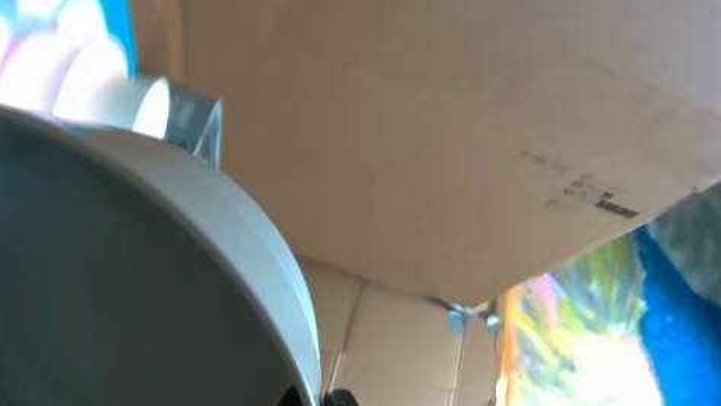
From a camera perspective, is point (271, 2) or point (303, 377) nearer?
point (303, 377)

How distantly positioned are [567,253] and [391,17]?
1.945 ft

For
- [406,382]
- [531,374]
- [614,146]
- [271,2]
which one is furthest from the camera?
[531,374]

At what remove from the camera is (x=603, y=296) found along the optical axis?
1.54 metres

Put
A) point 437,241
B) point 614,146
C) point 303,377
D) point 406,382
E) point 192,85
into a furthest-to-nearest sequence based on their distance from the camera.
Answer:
1. point 406,382
2. point 437,241
3. point 192,85
4. point 614,146
5. point 303,377

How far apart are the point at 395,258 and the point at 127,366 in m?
0.99

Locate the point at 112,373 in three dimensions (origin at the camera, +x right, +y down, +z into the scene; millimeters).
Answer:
(-70, 48, 133)

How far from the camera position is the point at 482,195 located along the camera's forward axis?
33.76 inches

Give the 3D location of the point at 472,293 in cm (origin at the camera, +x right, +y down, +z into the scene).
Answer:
(26.2, 21.5, 119.4)

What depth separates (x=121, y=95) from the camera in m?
0.33

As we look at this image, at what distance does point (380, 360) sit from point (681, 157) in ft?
2.66

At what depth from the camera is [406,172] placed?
0.84 meters

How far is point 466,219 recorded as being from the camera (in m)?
0.93

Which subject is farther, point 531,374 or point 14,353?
point 531,374

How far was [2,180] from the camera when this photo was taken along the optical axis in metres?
0.11

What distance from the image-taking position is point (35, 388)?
0.13m

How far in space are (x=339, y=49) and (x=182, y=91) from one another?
0.701 feet

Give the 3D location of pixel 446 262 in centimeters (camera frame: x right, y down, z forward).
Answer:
(18.3, 13.0, 109.0)

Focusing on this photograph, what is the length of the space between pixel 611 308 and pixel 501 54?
3.919 feet

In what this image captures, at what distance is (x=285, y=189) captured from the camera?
37.67 inches

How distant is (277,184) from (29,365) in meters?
0.83

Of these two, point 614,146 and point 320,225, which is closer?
point 614,146

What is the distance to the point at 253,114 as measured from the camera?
2.602 ft
